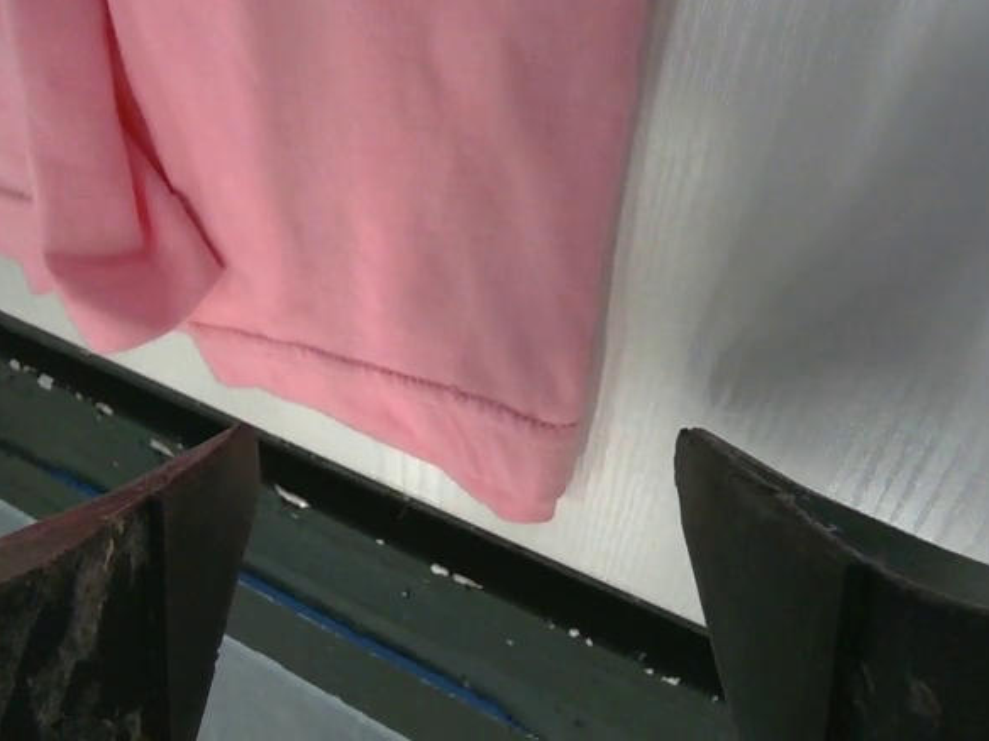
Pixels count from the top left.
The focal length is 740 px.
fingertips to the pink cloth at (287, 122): 3.2 in.
